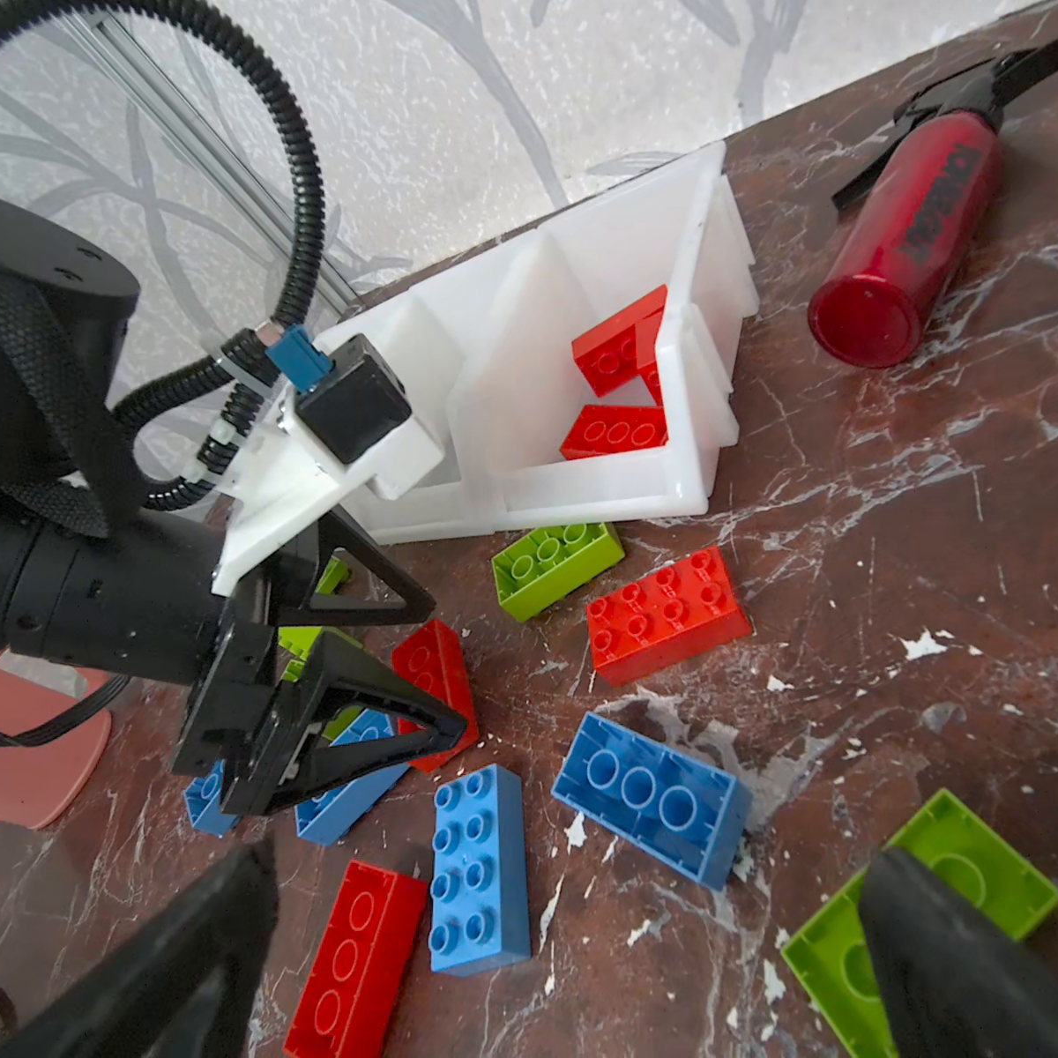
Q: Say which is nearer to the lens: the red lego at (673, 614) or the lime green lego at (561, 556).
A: red lego
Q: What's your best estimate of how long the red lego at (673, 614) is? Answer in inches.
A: 2.4
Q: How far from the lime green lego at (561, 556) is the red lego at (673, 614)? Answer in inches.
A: 2.9
